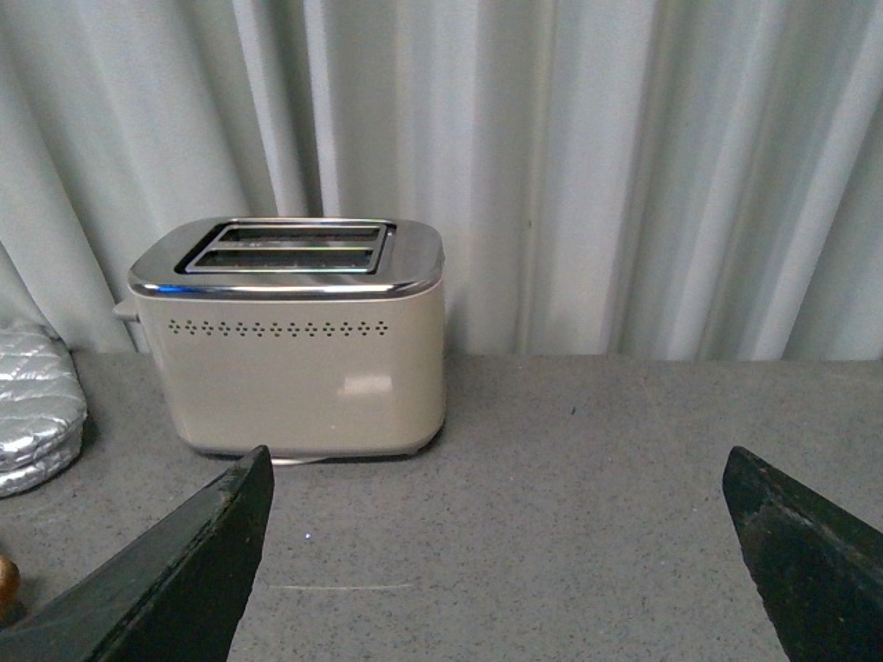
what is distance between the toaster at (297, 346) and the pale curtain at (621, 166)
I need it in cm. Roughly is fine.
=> 36 cm
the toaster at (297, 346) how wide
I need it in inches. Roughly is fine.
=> 9 in
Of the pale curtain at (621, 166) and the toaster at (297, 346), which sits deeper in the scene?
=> the pale curtain
